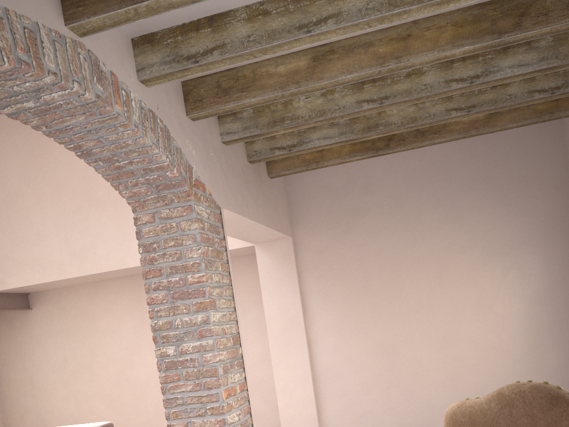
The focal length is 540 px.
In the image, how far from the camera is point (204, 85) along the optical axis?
3.41m

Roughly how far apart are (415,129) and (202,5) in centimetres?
239

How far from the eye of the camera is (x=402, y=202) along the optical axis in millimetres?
5247

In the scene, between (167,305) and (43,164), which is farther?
(43,164)

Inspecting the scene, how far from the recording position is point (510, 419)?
120cm

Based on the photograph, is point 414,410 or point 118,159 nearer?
point 118,159

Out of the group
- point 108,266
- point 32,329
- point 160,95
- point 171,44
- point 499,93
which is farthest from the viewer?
point 32,329

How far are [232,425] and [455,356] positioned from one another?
2649mm

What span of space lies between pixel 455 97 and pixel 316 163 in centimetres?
125

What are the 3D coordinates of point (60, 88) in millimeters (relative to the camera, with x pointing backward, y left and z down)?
(-2328, 864, -460)

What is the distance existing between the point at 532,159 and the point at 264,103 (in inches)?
111

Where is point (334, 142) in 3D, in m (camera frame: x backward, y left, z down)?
(-4.27, -0.37, -0.51)

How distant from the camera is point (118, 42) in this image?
2.80m

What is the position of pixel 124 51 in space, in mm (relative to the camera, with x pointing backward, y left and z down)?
(-2839, 740, -721)

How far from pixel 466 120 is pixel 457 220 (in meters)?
0.94

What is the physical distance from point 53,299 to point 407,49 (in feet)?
18.1

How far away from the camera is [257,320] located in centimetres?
616

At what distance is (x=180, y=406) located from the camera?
3.11m

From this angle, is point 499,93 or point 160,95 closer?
point 160,95

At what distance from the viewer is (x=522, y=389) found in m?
1.21

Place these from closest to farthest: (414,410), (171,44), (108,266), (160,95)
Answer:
(171,44), (160,95), (414,410), (108,266)

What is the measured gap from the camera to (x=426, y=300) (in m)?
5.05

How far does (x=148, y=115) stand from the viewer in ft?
9.68
